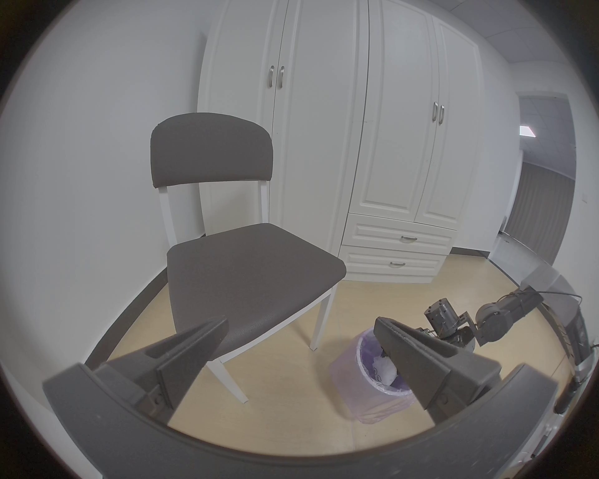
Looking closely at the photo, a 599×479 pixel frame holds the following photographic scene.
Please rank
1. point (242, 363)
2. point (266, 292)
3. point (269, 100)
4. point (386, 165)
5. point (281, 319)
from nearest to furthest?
point (281, 319) < point (266, 292) < point (242, 363) < point (269, 100) < point (386, 165)

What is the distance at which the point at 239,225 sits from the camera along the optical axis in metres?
0.851

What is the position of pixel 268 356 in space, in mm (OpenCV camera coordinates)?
(-117, 455, 547)

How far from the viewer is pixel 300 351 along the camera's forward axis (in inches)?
22.75

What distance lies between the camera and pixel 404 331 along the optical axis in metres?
0.067

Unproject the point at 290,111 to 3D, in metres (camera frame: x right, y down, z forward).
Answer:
(-0.035, -0.563, 0.591)

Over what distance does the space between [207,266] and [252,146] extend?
0.392 meters

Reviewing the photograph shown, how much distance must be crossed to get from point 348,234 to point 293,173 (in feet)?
1.386

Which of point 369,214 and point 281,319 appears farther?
point 369,214

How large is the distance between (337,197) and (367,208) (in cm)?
17.0

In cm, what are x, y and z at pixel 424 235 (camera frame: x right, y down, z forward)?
(74.3, -2.9, 81.2)

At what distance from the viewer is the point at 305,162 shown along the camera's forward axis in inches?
27.39

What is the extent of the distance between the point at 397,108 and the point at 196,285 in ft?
3.257

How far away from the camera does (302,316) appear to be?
0.743m

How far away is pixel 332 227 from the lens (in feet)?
2.742

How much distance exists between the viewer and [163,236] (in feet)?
2.522

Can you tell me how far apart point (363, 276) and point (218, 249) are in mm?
888

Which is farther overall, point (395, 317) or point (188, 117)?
point (395, 317)

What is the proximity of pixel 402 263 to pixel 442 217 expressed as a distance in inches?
14.91

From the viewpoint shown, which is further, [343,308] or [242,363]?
[343,308]

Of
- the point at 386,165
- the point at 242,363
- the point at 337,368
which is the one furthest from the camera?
the point at 386,165

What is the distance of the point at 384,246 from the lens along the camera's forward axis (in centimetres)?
86.4

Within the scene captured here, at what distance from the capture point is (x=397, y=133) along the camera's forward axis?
1.955ft
